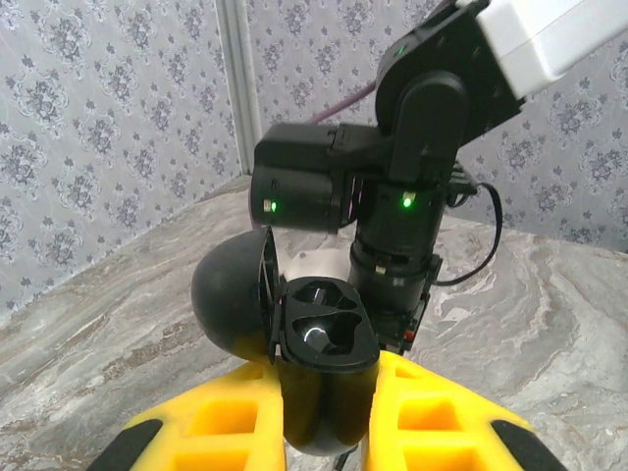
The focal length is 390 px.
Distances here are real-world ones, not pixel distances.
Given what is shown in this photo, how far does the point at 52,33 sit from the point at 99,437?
1.582 feet

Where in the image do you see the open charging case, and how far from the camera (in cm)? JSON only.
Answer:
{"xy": [325, 334], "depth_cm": 8.5}

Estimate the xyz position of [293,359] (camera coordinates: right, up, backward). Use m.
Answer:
(-0.005, -0.023, -0.072)

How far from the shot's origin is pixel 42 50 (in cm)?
48.0

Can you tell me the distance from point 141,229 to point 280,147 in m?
0.52

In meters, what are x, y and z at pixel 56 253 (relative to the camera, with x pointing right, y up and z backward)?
(-0.377, -0.025, -0.547)

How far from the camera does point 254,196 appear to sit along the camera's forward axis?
24.7 centimetres

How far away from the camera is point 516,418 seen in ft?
0.20

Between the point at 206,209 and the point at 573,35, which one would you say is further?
the point at 206,209

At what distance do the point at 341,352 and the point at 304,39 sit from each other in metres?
0.72

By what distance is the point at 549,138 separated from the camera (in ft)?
1.90

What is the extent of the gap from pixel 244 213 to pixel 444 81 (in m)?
0.54

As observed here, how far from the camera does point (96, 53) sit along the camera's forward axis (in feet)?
1.76

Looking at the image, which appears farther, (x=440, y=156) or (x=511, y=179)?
(x=511, y=179)

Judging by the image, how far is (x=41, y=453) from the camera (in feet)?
1.10

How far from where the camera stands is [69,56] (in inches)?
19.98

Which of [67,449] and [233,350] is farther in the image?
[67,449]

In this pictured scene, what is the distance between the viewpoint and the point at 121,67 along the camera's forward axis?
573 millimetres
